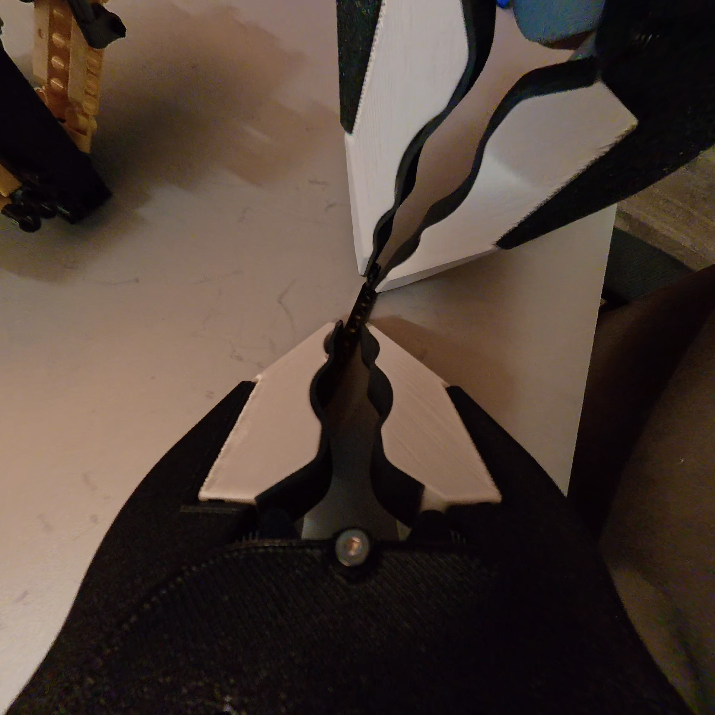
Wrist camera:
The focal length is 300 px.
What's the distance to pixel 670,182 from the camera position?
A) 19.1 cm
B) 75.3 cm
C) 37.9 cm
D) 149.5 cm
D
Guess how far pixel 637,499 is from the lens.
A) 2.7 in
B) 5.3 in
B
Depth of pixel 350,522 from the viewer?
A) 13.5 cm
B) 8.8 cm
A
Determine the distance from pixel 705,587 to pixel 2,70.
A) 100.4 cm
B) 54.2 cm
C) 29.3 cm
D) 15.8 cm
C
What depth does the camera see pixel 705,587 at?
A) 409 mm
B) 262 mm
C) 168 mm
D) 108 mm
D
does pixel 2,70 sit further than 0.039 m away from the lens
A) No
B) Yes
B
